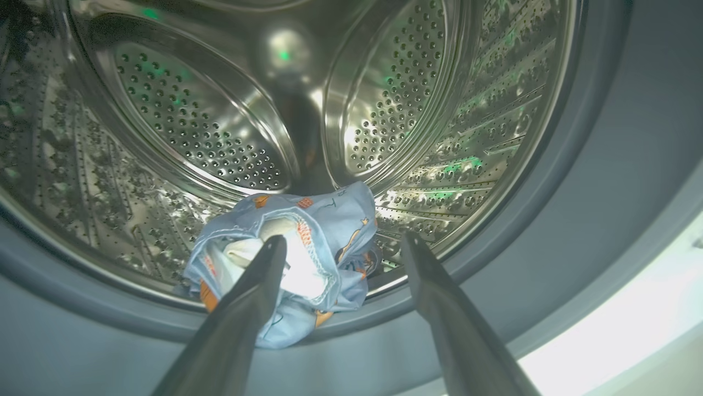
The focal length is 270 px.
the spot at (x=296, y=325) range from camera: 7.6 inches.
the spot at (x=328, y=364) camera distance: 7.0 inches.
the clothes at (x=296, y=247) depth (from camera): 6.5 inches.
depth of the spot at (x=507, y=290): 6.0 inches.
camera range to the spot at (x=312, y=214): 6.9 inches.
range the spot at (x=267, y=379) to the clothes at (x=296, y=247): 3.4 inches.
